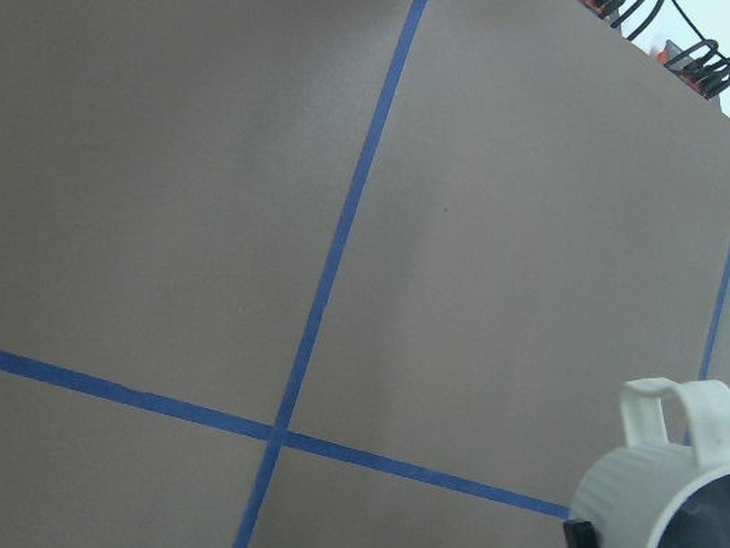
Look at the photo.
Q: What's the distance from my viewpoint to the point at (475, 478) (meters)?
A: 0.493
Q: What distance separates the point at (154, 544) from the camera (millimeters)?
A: 383
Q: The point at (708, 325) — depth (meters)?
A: 0.624
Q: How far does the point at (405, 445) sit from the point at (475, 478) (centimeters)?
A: 6.8
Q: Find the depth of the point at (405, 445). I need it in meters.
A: 0.465
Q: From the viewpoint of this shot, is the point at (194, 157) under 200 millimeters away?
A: no
